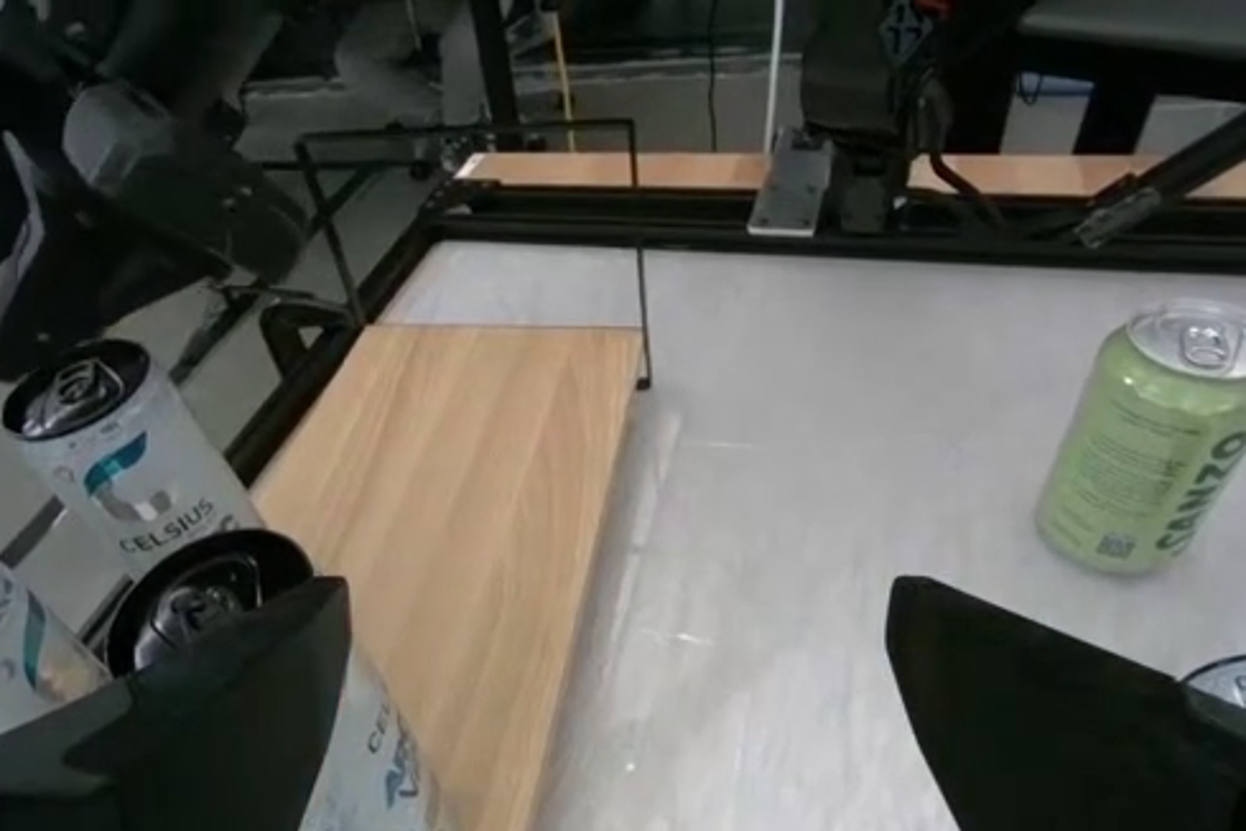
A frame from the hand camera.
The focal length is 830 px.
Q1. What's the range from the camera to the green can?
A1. 32.6 centimetres

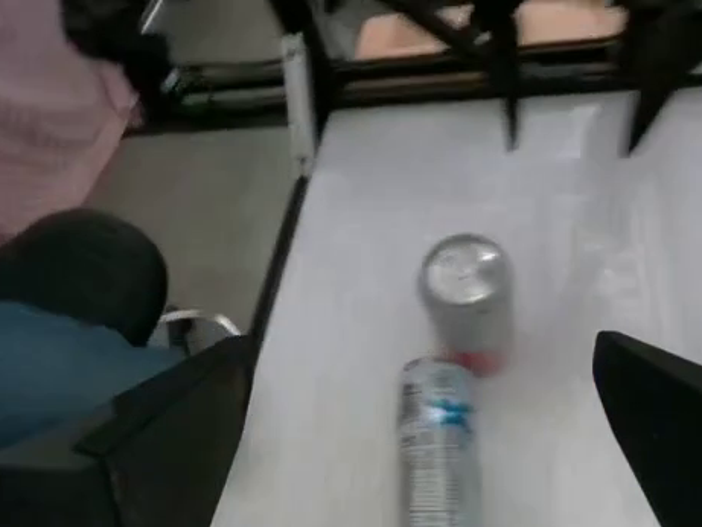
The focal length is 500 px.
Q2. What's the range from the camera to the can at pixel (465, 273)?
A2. 32.8 centimetres

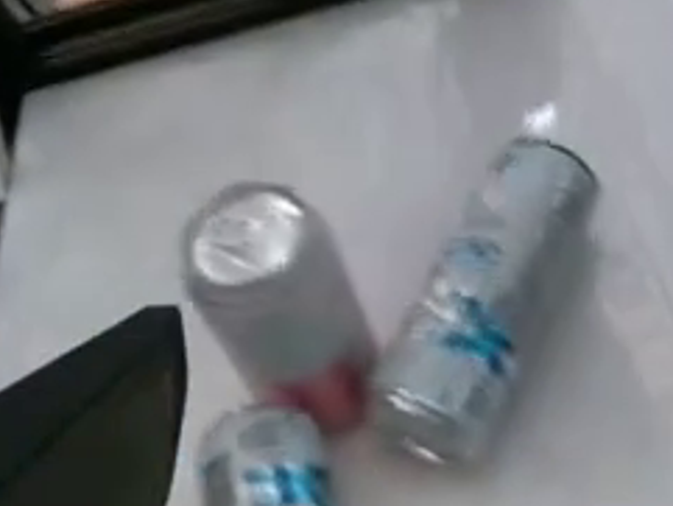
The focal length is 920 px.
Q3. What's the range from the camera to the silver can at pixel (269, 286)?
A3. 35.8 centimetres

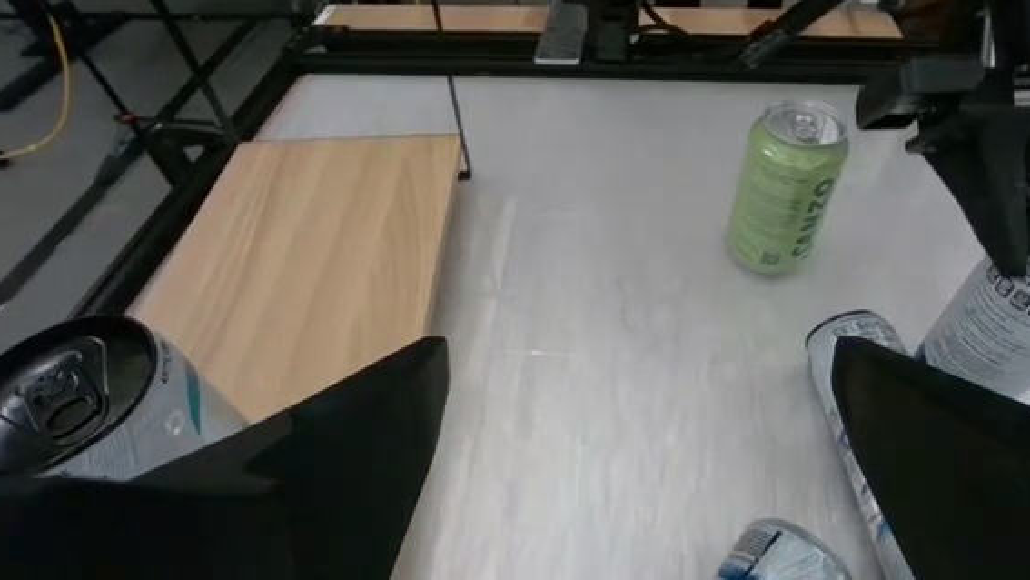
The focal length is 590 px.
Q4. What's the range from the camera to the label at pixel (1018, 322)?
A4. 27.7 centimetres

